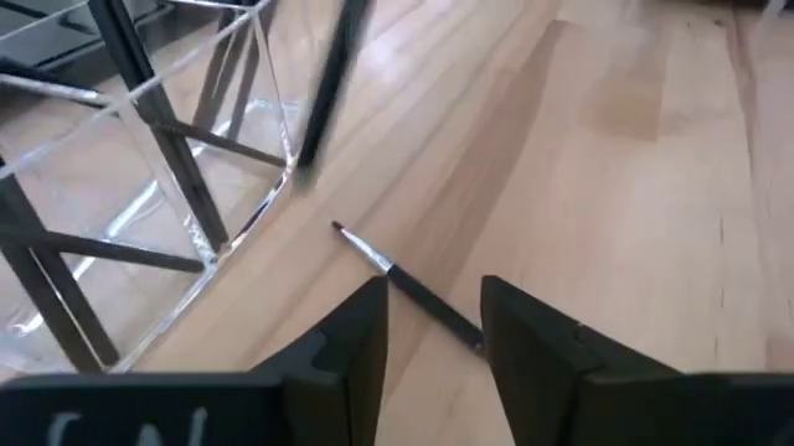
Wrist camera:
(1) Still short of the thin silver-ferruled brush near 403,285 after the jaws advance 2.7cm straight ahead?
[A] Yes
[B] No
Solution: A
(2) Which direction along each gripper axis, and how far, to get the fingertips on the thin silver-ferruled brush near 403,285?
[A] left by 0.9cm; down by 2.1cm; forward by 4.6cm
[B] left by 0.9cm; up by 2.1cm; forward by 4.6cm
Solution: A
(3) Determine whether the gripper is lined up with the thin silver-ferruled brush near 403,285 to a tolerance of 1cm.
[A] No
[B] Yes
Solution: A
